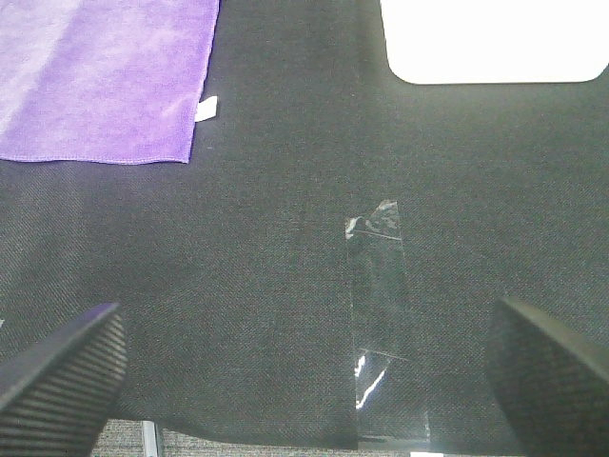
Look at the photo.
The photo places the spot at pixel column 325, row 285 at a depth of 35 cm.
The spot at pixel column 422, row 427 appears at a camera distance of 29 cm.
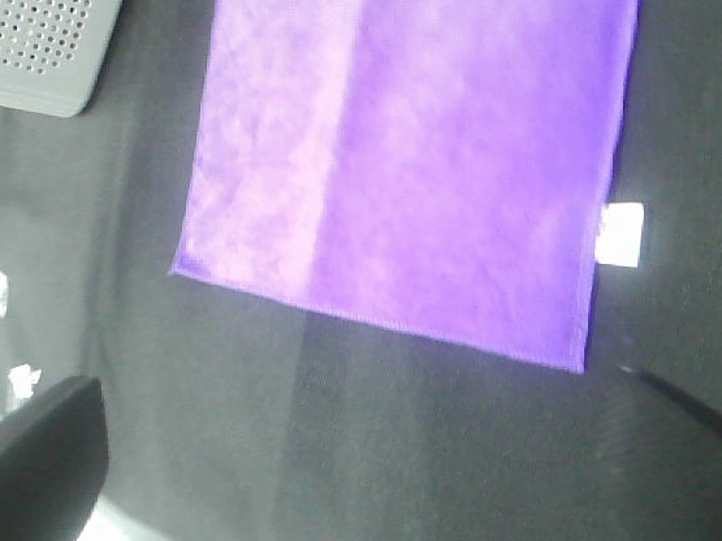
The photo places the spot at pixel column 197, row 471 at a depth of 46 cm.
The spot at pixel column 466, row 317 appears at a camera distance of 32 cm.
